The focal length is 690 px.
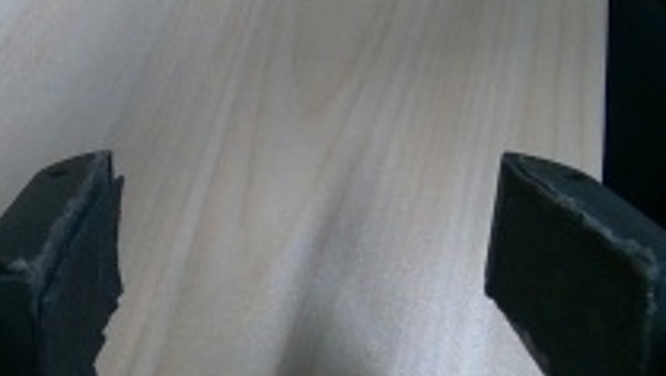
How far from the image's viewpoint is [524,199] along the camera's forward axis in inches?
3.75

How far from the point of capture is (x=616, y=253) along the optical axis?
0.08 metres

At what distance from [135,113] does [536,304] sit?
8.8 centimetres

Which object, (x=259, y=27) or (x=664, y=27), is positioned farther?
(x=664, y=27)

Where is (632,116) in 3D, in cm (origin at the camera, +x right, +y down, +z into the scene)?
(11.6, -2.9, 28.7)

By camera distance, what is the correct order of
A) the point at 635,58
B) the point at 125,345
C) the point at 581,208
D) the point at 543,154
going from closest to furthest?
the point at 581,208 < the point at 125,345 < the point at 543,154 < the point at 635,58

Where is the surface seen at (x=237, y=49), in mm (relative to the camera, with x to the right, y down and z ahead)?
(-22, -32, 154)

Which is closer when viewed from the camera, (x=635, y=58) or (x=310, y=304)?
(x=310, y=304)

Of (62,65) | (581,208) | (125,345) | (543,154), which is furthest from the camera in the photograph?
(543,154)

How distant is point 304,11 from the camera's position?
16.4cm

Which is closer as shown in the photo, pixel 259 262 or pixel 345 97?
pixel 259 262

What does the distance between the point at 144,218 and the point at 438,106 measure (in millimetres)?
71

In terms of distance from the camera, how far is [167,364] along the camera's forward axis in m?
0.12

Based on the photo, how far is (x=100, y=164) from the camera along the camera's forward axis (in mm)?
90

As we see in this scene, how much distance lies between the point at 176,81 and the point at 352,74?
40 mm

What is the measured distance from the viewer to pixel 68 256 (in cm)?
7.4

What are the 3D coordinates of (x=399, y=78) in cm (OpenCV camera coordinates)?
(1.5, -2.6, 16.2)

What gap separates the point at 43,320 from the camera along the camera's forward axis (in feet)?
0.22

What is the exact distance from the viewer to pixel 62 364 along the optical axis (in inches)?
2.81

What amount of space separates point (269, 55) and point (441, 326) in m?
0.07

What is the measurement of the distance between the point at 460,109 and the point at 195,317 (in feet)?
0.25

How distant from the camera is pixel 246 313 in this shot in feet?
0.42

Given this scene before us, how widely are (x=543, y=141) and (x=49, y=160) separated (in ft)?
0.36
